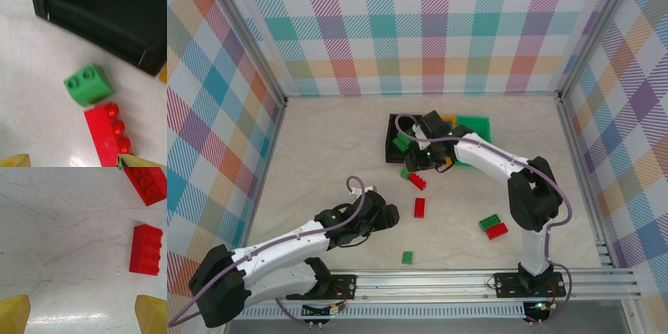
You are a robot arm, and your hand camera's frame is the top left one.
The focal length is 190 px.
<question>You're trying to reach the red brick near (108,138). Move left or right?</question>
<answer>right</answer>
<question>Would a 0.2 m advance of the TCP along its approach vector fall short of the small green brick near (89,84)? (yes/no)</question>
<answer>no</answer>
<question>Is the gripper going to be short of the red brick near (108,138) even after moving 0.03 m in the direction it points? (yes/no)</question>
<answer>yes</answer>
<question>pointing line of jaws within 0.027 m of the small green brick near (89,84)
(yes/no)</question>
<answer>yes</answer>
